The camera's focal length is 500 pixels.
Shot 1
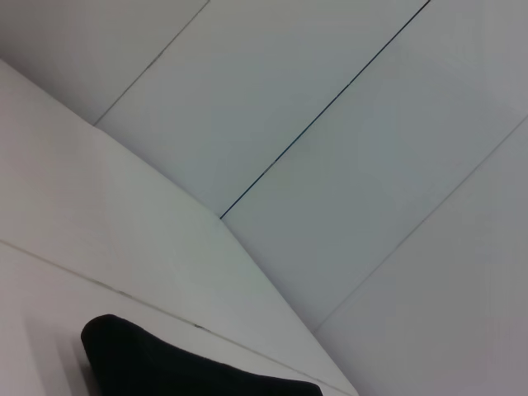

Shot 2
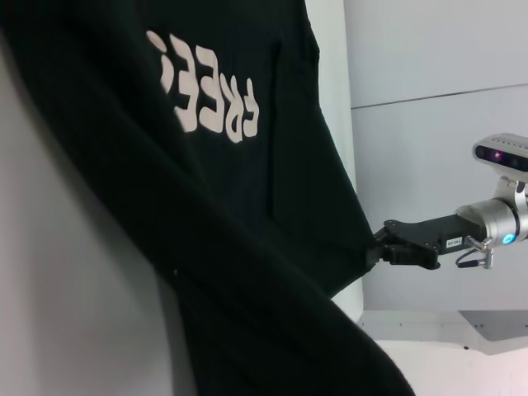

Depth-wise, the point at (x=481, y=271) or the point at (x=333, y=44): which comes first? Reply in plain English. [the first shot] Between the point at (x=333, y=44) and the point at (x=481, y=271), the nearer to the camera turns out to be the point at (x=481, y=271).
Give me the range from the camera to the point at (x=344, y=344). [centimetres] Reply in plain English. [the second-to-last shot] The depth of the point at (x=344, y=344) is 91.5 cm.
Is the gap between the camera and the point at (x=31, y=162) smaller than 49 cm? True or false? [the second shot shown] True.
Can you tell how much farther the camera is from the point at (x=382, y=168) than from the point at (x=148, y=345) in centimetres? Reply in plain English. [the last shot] Seen from the camera, the point at (x=382, y=168) lies further off than the point at (x=148, y=345) by about 64.3 cm.
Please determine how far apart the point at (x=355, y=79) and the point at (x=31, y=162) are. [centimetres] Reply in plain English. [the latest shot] Taking depth into account, the point at (x=355, y=79) and the point at (x=31, y=162) are 78.9 cm apart.
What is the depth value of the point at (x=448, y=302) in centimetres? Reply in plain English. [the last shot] The point at (x=448, y=302) sits 93.7 cm from the camera.
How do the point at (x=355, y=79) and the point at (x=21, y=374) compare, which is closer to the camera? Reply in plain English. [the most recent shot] Comparing the point at (x=355, y=79) and the point at (x=21, y=374), the smaller distance from the camera belongs to the point at (x=21, y=374).
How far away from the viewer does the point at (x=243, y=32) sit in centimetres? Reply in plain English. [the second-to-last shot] The camera sees the point at (x=243, y=32) at a depth of 101.4 cm.
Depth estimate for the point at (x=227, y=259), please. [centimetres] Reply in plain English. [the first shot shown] The distance from the camera to the point at (x=227, y=259) is 90.7 cm.
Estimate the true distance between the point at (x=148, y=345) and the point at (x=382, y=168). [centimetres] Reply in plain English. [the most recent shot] The point at (x=148, y=345) and the point at (x=382, y=168) sit about 71.4 cm from each other.
